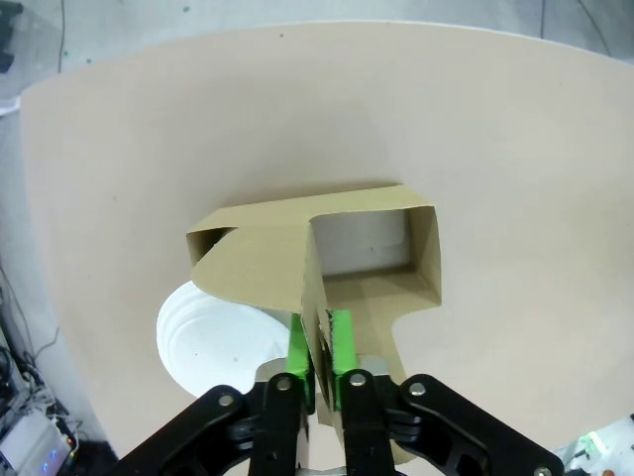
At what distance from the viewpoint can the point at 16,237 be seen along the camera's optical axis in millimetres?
1163

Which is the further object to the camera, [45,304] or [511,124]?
[45,304]

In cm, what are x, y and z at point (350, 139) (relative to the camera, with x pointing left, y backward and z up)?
(-3.1, -32.3, 9.6)

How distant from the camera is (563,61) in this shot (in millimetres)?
299

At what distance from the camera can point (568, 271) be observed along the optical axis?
36.1 cm

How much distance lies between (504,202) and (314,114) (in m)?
0.214

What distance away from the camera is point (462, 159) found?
1.077 ft

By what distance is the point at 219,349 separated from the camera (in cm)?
17.5

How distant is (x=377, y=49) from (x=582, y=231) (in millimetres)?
315

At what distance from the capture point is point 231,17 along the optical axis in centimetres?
99.2

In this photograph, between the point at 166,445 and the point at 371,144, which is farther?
the point at 371,144

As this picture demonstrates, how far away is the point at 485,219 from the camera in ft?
1.129

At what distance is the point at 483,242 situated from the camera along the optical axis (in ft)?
1.148

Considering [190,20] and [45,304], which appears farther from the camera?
[45,304]

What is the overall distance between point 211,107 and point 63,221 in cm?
21.5

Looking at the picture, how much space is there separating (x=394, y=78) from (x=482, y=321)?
0.910 ft

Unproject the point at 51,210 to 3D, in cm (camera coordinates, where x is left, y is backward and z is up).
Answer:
(30.6, -33.3, 3.7)
